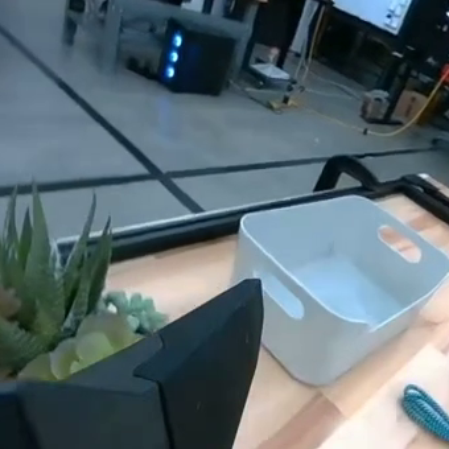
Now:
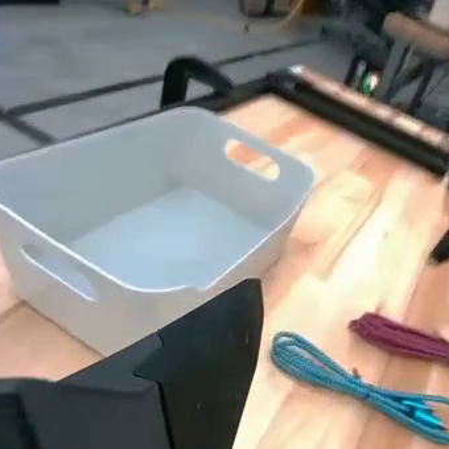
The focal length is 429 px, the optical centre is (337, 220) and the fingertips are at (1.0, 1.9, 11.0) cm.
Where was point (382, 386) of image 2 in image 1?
out of view
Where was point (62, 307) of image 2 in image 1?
[268, 320]
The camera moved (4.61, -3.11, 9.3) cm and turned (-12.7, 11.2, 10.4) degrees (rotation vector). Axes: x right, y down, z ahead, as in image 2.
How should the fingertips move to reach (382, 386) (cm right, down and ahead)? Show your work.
In image 1: out of view, so can't triangulate
Estimated depth: about 30.7 cm
Right of the camera = (x - centre x) * depth / focal length = (382 - 337) * 30.7 / 429 = 3.2 cm
Down from the camera = (y - centre y) * depth / focal length = (386 - 220) * 30.7 / 429 = 11.9 cm
Offset = (right, down, depth) - fingertips = (3.2, 11.9, 30.7) - (1.0, 1.9, 11.0) = (2.2, 10.0, 19.7) cm
Would the fingertips close on that exact spot? no
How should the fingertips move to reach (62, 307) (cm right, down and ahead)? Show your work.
In image 1: (268, 320)
Lens distortion: small
Without the rotation = (268, 320) rotated by (12.7, -11.2, -10.4) degrees = (193, 244)
Disparity in x = 193 - 62 = 131 px
Pixels from centre = 193 - 337 = -144 px
Depth = (focal length * move right - pixels from centre * move ahead) / disparity = (429 * 4.61 - (-144) * 9.3) / 131 = (1977.69 - (-1339.2)) / 131 = 3316.89 / 131 = 25.3 cm
Right of the camera: about -16.4 cm
Down from the camera: about 5.2 cm
Offset = (right, down, depth) - fingertips = (-16.4, 5.2, 25.3) - (1.0, 1.9, 11.0) = (-17.4, 3.3, 14.3) cm
Would the fingertips close on that exact spot? no
